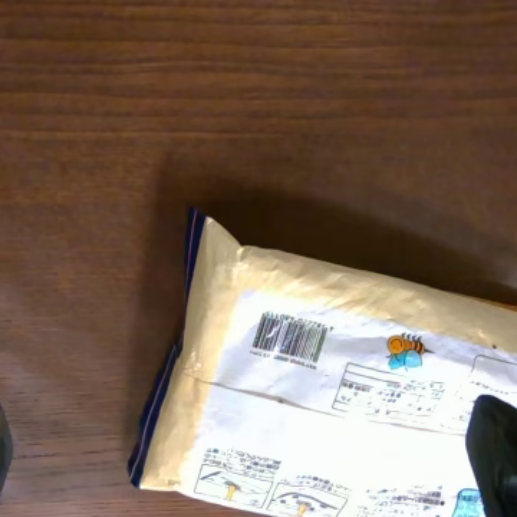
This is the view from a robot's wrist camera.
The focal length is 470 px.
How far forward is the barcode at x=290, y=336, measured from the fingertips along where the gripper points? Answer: ~2.8 in
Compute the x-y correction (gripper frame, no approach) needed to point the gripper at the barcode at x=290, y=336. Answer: 0.7 in right, 1.1 in down
